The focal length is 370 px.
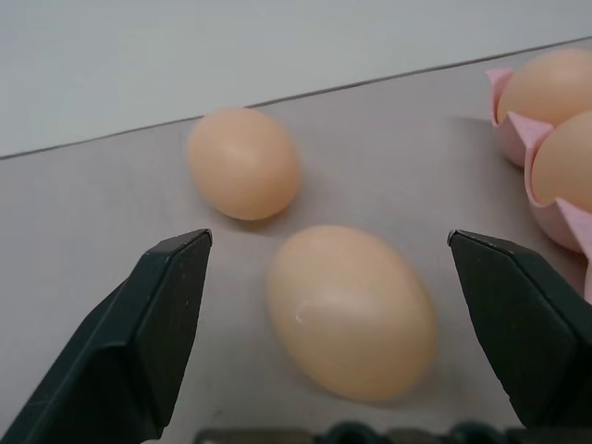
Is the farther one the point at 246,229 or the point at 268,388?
the point at 246,229

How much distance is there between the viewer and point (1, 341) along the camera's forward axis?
11.2 cm

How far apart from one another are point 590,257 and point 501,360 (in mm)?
47

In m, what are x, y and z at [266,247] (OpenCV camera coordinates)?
(-0.010, 0.009, 0.132)

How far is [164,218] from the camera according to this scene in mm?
143

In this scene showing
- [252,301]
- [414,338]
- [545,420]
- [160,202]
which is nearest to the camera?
[545,420]

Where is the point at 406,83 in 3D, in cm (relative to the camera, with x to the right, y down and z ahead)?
(6.3, -8.0, 20.7)

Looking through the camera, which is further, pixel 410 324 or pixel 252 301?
pixel 252 301

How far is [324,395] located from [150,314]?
58 millimetres

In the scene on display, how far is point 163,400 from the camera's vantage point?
0.07 m

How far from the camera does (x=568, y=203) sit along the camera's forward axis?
106 mm

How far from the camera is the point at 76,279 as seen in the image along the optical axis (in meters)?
0.13

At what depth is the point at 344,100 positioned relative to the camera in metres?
0.20

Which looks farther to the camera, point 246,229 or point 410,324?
point 246,229

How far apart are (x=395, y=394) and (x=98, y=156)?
159 millimetres

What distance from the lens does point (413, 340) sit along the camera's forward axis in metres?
0.09

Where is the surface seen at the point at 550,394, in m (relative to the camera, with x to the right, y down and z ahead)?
(0.044, 0.030, 0.062)

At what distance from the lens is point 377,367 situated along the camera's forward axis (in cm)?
8.3

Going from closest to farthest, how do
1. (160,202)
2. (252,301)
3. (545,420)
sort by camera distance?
(545,420), (252,301), (160,202)

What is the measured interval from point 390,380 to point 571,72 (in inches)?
4.88

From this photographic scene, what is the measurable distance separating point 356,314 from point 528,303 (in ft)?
0.11

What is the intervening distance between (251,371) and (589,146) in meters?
0.12

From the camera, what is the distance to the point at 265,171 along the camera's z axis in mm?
120
